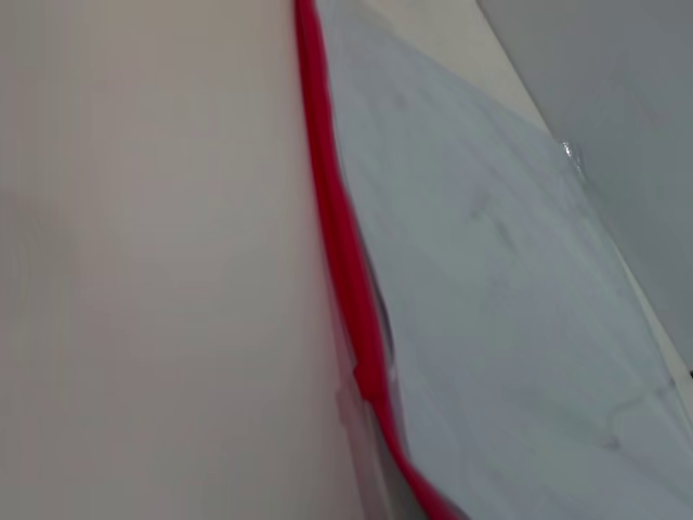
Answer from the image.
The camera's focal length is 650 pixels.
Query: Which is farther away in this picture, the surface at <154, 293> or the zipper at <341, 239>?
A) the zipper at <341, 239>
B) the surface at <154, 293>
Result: A
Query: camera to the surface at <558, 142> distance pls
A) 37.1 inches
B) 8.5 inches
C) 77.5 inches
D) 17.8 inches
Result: D
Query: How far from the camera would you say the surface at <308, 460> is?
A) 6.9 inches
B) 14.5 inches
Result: A
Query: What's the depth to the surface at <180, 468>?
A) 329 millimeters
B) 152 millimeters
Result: B
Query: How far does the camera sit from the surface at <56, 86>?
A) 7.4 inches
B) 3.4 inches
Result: A
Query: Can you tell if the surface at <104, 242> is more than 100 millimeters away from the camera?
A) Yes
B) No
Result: A
